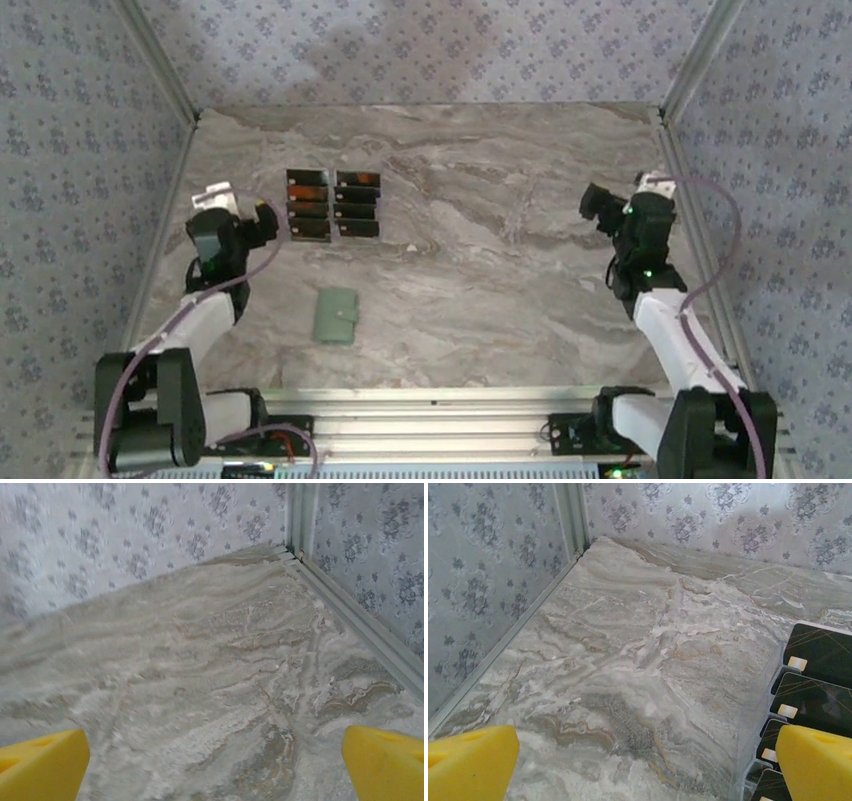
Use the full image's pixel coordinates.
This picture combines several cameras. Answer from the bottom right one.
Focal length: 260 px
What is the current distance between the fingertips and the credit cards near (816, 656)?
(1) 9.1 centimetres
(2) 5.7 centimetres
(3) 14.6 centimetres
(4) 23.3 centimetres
3
